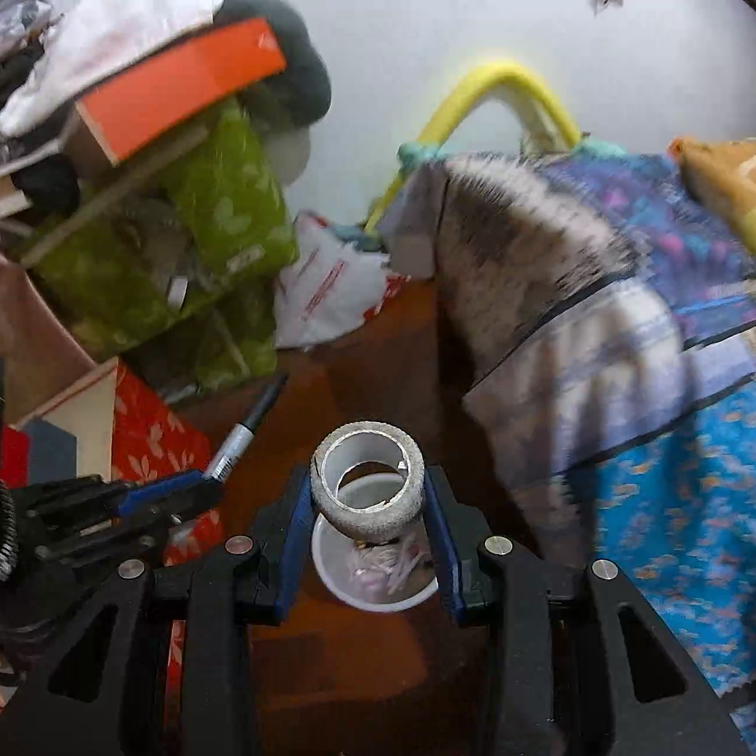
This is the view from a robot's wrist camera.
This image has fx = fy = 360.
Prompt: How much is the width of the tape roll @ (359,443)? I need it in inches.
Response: 1.4in

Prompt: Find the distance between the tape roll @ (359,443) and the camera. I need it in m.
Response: 0.122m

